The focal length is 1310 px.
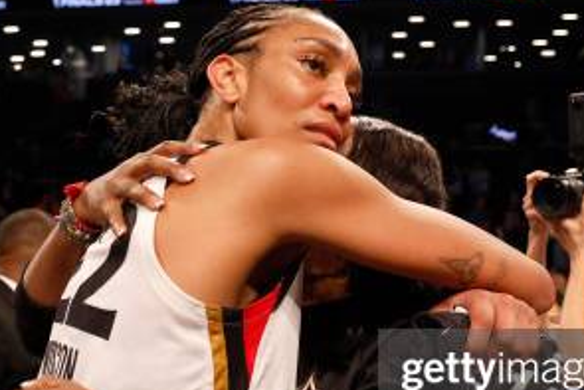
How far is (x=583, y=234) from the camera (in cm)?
273

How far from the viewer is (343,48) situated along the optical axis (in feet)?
6.33

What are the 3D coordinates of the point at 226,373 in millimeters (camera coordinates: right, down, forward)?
(-81, 222, 1626)

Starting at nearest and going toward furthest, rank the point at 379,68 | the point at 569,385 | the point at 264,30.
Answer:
1. the point at 264,30
2. the point at 569,385
3. the point at 379,68

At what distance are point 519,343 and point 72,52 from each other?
1827cm

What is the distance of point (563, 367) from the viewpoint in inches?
91.4

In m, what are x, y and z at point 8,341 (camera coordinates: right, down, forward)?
(-0.85, 0.44, 3.90)

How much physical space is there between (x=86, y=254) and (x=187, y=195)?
24cm

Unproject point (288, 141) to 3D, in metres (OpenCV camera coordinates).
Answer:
(-0.01, -0.07, 1.70)

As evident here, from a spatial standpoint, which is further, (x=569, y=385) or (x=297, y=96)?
(x=569, y=385)

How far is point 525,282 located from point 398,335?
0.62 feet

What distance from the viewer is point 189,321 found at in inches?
63.3

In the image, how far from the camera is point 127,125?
2231mm

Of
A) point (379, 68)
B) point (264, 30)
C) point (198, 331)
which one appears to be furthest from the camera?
point (379, 68)

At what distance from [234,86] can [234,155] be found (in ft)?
0.93

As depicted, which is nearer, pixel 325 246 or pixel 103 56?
pixel 325 246

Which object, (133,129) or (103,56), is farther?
(103,56)

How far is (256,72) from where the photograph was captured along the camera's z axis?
6.35ft

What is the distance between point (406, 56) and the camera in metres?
19.2

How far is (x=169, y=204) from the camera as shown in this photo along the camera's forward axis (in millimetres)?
1687

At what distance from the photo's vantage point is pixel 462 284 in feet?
5.58

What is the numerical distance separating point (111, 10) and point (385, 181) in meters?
16.6

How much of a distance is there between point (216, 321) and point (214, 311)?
0.04ft
